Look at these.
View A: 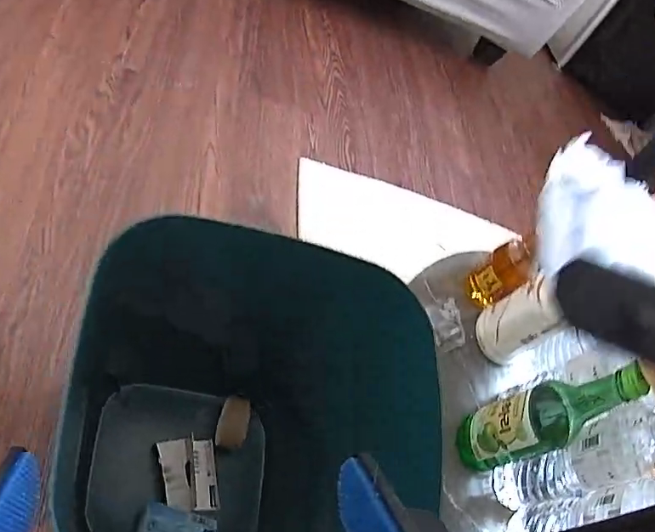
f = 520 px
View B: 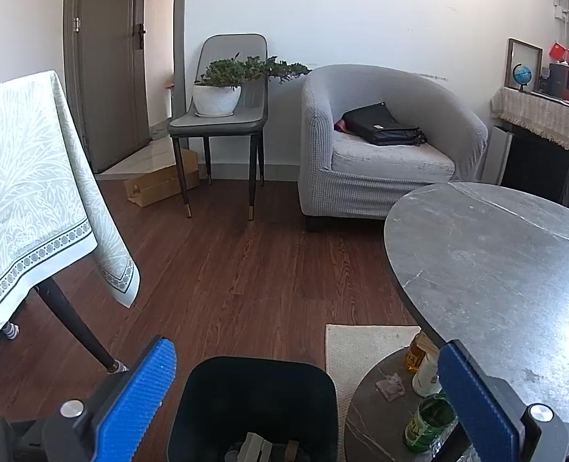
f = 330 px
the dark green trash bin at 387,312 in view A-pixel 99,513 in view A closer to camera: dark green trash bin at 387,312 in view A
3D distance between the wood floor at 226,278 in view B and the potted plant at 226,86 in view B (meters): 0.799
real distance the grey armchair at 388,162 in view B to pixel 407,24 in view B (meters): 0.884
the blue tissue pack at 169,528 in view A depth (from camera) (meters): 0.433
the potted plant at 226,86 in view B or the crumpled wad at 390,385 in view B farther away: potted plant
